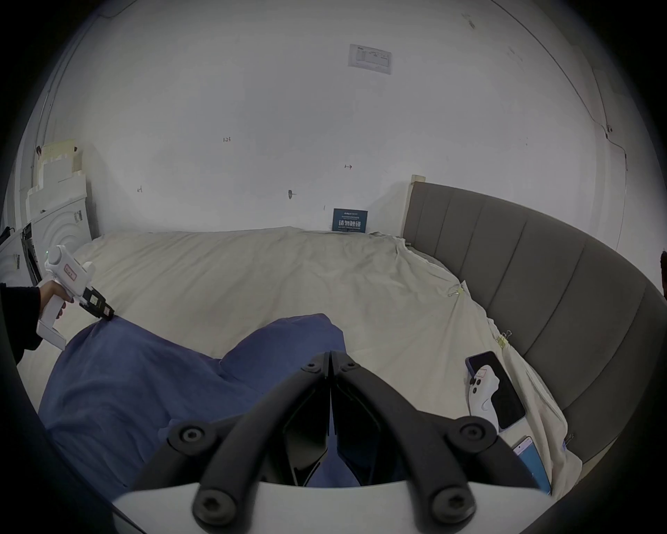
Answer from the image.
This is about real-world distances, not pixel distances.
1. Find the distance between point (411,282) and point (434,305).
112 mm
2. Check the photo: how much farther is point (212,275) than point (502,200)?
128 mm
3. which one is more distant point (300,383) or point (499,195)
Point (499,195)
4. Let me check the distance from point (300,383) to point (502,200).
573 mm
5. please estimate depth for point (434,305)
434 mm
